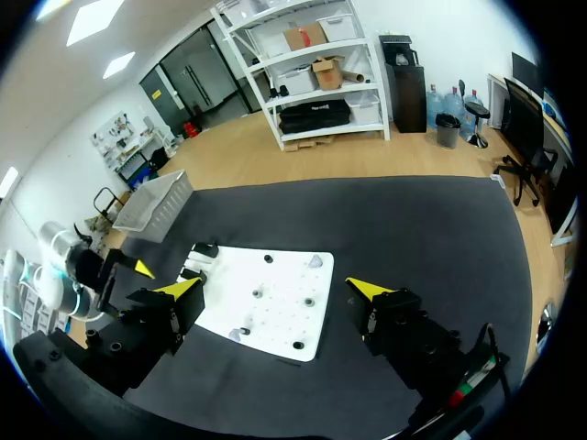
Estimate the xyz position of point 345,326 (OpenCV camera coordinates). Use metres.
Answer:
(0.082, 0.143, 0.206)

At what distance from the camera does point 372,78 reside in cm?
131.5

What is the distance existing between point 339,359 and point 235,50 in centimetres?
199.5

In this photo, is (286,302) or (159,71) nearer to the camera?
(286,302)

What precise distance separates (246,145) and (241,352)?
8.584 ft

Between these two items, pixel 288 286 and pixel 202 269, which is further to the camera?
pixel 202 269

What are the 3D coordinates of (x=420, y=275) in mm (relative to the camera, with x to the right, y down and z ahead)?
(190, 84, 204)

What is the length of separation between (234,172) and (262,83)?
1956mm

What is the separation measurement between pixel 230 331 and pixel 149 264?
339 millimetres

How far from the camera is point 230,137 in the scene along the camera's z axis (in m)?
3.021

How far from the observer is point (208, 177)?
91.54 inches

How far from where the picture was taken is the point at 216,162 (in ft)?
8.303

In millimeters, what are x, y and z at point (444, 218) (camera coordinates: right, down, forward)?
(268, 8, 235)

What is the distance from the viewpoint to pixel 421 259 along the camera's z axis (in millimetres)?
217

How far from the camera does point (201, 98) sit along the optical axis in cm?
337.5

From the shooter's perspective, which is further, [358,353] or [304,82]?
[304,82]

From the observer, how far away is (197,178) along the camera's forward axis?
2441 mm

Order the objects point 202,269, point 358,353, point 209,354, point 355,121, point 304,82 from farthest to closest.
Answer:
1. point 355,121
2. point 304,82
3. point 202,269
4. point 209,354
5. point 358,353

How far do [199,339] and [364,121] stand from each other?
194.1 centimetres

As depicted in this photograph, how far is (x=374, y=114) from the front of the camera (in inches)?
58.04

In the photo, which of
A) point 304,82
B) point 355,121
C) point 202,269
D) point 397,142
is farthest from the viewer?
point 355,121

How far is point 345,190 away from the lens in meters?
0.358

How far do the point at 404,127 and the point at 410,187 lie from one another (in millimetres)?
1767
